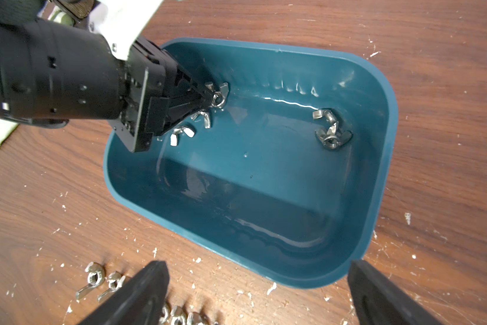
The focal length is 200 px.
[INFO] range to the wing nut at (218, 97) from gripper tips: 20.2 cm
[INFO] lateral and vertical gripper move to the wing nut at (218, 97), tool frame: left by 4.1 cm and up by 4.1 cm
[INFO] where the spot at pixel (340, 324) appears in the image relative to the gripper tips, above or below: below
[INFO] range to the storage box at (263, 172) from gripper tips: 13.1 cm
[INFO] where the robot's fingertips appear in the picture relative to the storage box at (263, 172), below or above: below
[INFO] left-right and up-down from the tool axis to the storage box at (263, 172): right by 1.5 cm and down by 2.2 cm
